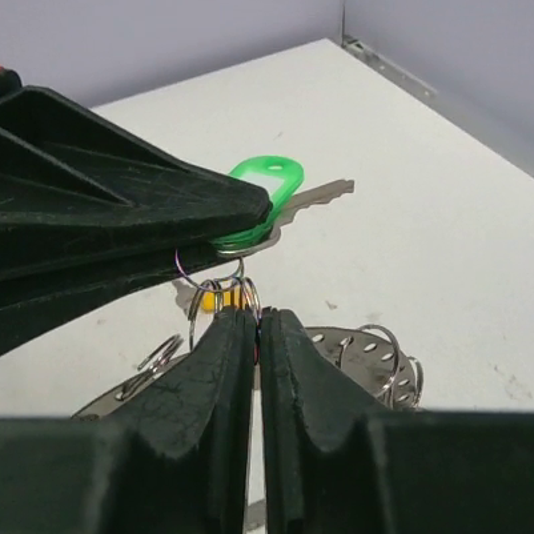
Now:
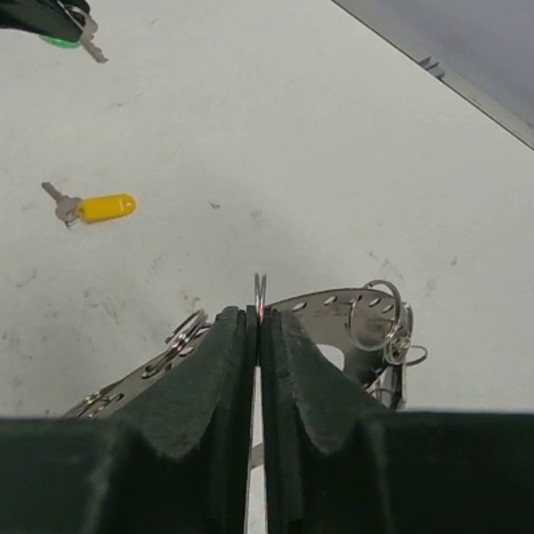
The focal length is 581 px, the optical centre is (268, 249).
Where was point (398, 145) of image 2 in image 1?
[523, 260]
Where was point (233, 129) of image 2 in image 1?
[353, 235]
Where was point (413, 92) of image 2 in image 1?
out of view
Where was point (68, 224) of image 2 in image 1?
[186, 311]
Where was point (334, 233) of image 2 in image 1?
[456, 343]
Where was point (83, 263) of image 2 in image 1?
hidden
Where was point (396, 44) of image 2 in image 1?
[517, 164]
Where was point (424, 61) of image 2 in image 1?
out of view
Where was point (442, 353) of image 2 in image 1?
out of view
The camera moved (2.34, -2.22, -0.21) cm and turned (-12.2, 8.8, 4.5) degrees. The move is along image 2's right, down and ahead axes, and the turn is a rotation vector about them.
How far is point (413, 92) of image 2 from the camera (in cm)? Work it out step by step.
Match in image 1: out of view, so can't triangulate
Estimated depth ≈ 59.1 cm
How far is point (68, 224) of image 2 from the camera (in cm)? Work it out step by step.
Match in image 1: (186, 311)
Lens distortion: small
Without the rotation = (186, 311) rotated by (12.2, -8.8, -4.5) degrees = (93, 197)
Parallax in y = 197 - 224 = -27 px
Pixels from centre = 197 - 249 = -52 px
Depth = (focal length × move down - pixels from centre × move ahead) / parallax = (581 × (-2.22) - (-52) × (-0.21)) / (-27) = (-1289.82 - 10.92) / (-27) = -1300.74 / (-27) = 48.2 cm
